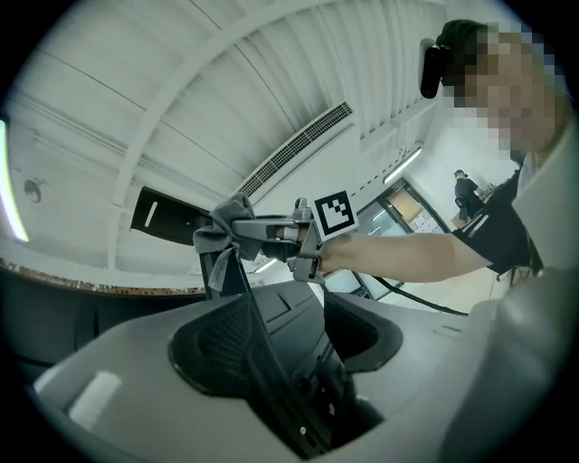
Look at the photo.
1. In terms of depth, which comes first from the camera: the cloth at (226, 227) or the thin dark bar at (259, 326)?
The thin dark bar
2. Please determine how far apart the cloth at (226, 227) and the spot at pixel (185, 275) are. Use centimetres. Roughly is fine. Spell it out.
Two hundred ninety-three centimetres
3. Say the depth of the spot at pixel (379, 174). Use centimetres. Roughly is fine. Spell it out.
Two hundred ninety-nine centimetres
